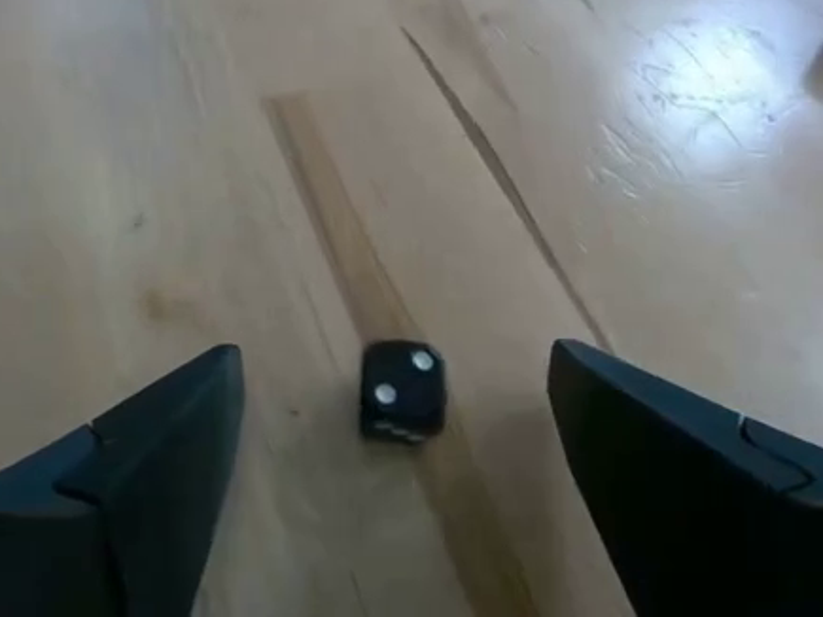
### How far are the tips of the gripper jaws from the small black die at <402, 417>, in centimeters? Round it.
1 cm

